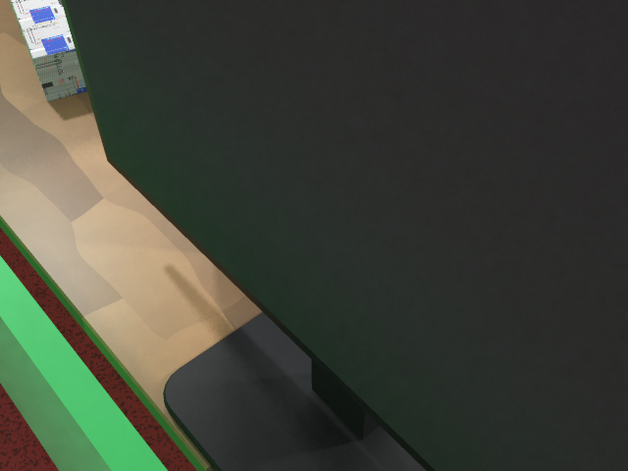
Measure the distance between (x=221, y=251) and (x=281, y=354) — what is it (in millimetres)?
102

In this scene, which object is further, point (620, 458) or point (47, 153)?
point (47, 153)

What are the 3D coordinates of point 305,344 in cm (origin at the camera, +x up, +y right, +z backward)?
(-7.3, -0.6, -47.2)

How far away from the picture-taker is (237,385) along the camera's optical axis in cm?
53.7

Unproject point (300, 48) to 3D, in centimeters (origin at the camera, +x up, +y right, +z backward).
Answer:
(8.1, -0.6, -30.7)

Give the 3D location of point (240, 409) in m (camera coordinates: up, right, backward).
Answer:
(-0.128, -0.054, -0.523)

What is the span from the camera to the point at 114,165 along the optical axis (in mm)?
609

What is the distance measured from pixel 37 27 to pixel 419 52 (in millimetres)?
671

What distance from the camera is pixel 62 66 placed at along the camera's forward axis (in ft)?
2.56

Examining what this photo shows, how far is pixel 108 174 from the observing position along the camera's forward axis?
71.6 centimetres

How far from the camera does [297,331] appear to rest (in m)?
0.47

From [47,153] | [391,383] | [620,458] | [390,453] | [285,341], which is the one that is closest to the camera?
[620,458]

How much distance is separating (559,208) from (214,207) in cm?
28.2

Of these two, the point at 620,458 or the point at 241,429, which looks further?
the point at 241,429

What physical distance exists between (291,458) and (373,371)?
12.5 centimetres

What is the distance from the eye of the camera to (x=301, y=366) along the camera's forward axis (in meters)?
0.55

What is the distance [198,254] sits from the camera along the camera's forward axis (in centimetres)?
64.1

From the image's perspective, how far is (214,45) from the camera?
365 mm

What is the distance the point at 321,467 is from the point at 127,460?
0.605 ft

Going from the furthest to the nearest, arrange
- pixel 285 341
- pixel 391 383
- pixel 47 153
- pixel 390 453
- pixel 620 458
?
pixel 47 153 → pixel 285 341 → pixel 390 453 → pixel 391 383 → pixel 620 458

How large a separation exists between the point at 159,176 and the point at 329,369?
19.4 centimetres

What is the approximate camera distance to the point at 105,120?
565mm

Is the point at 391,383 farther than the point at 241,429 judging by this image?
No
